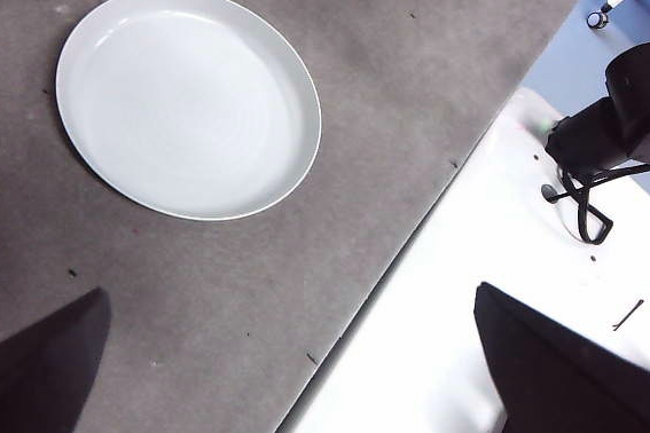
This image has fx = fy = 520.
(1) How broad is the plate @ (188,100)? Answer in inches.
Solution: 7.5 inches or so.
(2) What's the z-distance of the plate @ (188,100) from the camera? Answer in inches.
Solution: Roughly 15.1 inches from the viewpoint.
